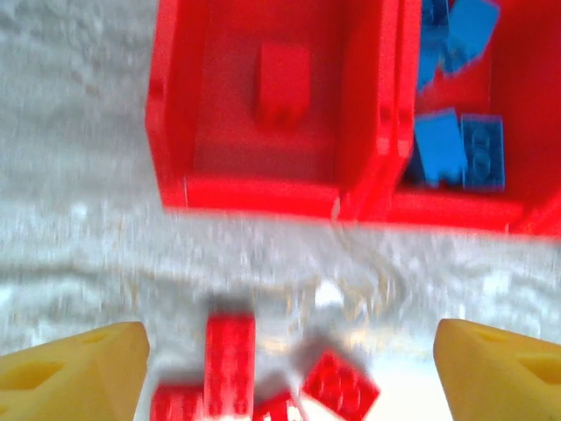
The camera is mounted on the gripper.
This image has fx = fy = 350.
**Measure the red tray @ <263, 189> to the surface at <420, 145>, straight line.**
107 mm.

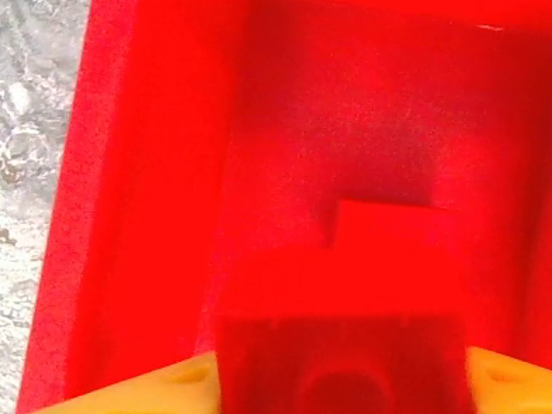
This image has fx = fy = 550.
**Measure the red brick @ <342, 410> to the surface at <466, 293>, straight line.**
112 mm.

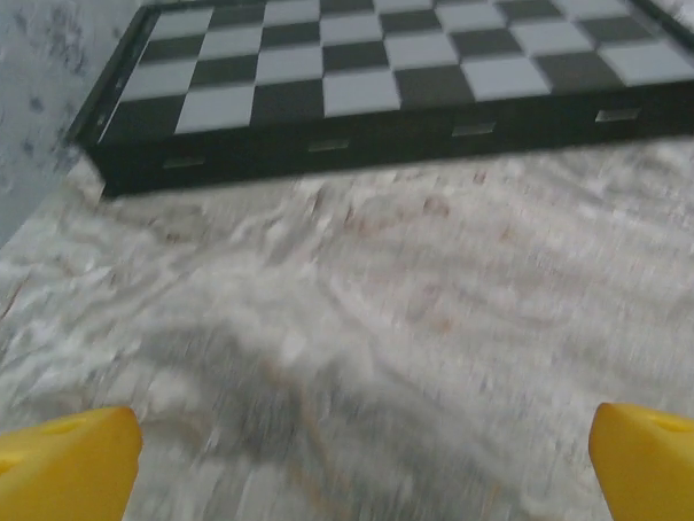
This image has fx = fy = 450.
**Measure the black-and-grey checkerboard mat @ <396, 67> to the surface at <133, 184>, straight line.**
166 mm.

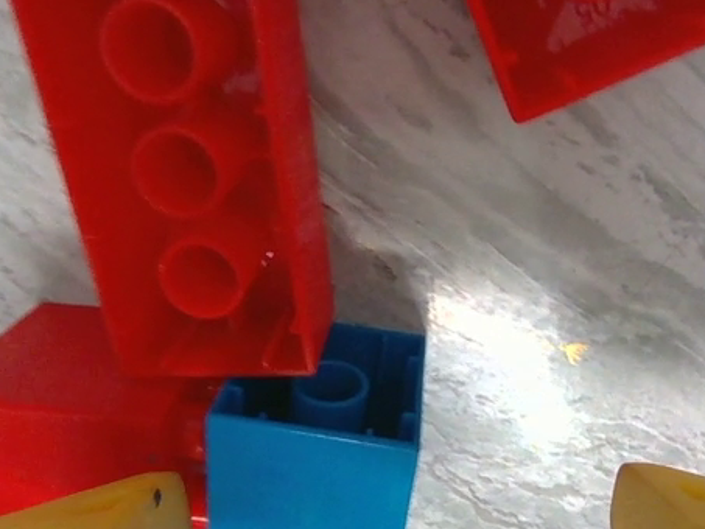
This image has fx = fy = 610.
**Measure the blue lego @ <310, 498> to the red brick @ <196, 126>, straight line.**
57 mm.

